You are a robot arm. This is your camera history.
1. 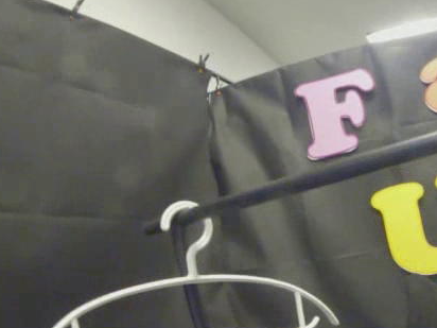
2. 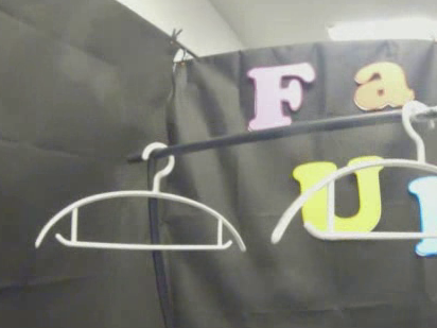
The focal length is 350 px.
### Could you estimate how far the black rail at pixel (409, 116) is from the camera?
Close to 42.7 centimeters.

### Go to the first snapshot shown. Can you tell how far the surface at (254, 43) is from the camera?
Roughly 283.6 centimeters.

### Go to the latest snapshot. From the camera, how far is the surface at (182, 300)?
Estimated at 123.4 centimeters.

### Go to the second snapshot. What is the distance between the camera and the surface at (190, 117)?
It's about 155.4 centimeters away.

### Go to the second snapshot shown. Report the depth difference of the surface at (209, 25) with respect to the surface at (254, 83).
Just about 110.3 centimeters.

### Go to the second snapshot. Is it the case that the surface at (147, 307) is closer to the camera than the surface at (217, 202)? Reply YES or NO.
YES

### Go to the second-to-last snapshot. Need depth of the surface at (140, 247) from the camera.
Its depth is about 90.9 centimeters.

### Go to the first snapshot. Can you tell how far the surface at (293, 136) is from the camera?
Maybe 123.3 centimeters.

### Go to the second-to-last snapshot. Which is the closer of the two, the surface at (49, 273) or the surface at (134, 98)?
The surface at (49, 273) is closest.

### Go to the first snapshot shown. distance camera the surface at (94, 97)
Estimated at 101.5 centimeters.

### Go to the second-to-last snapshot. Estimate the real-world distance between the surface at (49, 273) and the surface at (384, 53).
That's roughly 137.8 centimeters.

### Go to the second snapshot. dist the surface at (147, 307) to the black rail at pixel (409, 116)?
Close to 111.6 centimeters.

